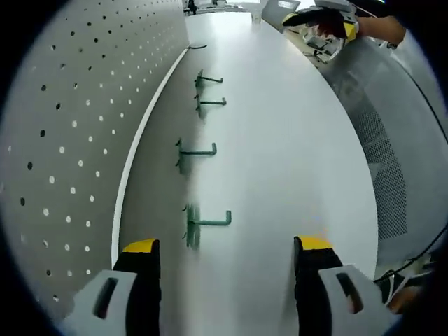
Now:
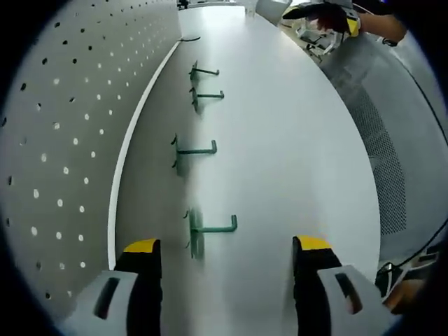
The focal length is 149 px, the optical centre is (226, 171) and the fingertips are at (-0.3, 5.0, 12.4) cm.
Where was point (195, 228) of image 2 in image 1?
[192, 220]
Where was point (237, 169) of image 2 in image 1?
[235, 170]
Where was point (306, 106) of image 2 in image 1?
[305, 111]
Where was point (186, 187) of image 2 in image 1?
[187, 185]
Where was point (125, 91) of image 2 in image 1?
[135, 96]
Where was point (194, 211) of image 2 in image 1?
[193, 206]
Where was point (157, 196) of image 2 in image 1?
[160, 192]
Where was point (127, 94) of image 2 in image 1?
[137, 99]
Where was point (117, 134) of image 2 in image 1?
[128, 134]
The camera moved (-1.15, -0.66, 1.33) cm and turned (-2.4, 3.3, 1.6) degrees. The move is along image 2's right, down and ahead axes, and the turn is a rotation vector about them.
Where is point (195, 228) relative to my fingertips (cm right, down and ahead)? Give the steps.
In image 1: (192, 220)
Lens distortion: small
Corrected for the turn = (192, 220) rotated by (2.4, -3.3, -1.6) degrees = (185, 215)
Parallax in y = 215 − 228 = -13 px
Pixels from centre = 215 − 171 = 44 px
Depth = (focal length × move down − pixels from centre × move ahead) ÷ parallax = (149 × (-0.66) − 44 × 1.33) ÷ (-13) = (-98.34 − 58.52) ÷ (-13) = -156.86 ÷ (-13) = 12.1 cm
Right of the camera ≈ -2.7 cm
Down from the camera ≈ 5.0 cm
From the fingertips = (right, down, depth) − fingertips = (-2.7, 5.0, 12.1) − (-0.3, 5.0, 12.4) = (-2.4, 0.0, -0.3) cm
Between the fingers? maybe
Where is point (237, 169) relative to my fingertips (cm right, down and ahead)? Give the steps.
In image 1: (235, 170)
Lens distortion: small
Corrected for the turn = (235, 170) rotated by (2.4, -3.3, -1.6) degrees = (226, 164)
Parallax in x = 226 − 237 = -11 px
Pixels from centre = 226 − 226 = 0 px
Depth = (focal length × move right − pixels from centre × move ahead) ÷ parallax = (149 × (-1.15) − 0 × 1.33) ÷ (-11) = (-171.35 − 0) ÷ (-11) = -171.35 ÷ (-11) = 15.6 cm
Right of the camera = (x − centre x) × depth ÷ focal length = (237 − 226) × 15.6 ÷ 149 = 1.2 cm
Down from the camera = (y − centre y) × depth ÷ focal length = (169 − 171) × 15.6 ÷ 149 = -0.2 cm
From the fingertips = (right, down, depth) − fingertips = (1.2, -0.2, 15.6) − (-0.3, 5.0, 12.4) = (1.5, -5.2, 3.2) cm
Between the fingers? no
